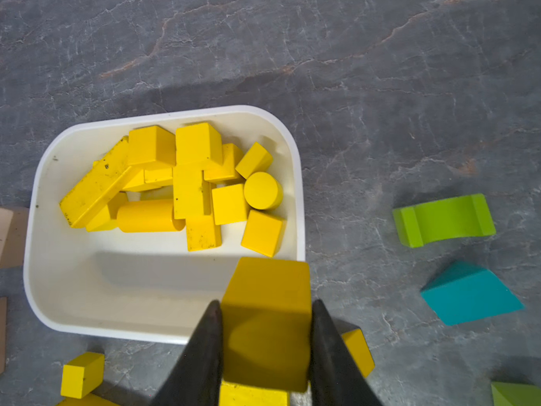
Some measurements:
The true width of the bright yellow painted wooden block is 3 cm.
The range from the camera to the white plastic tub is 20 cm.
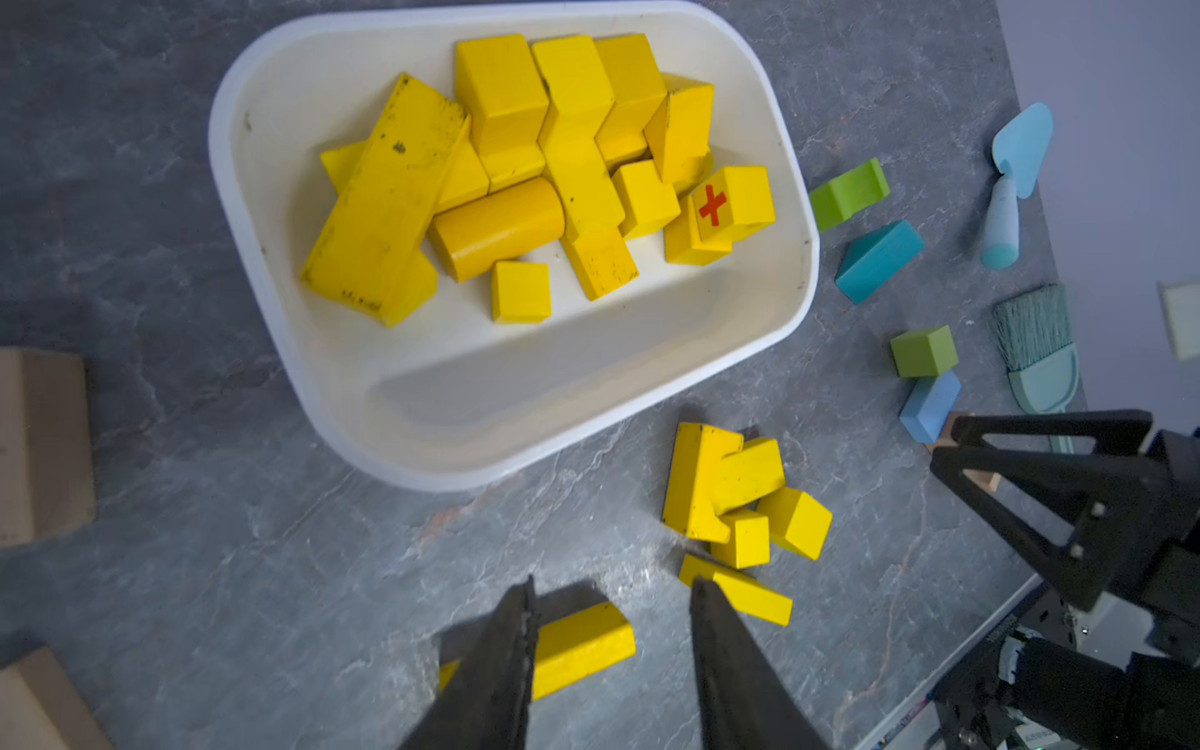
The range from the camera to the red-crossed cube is 22 cm.
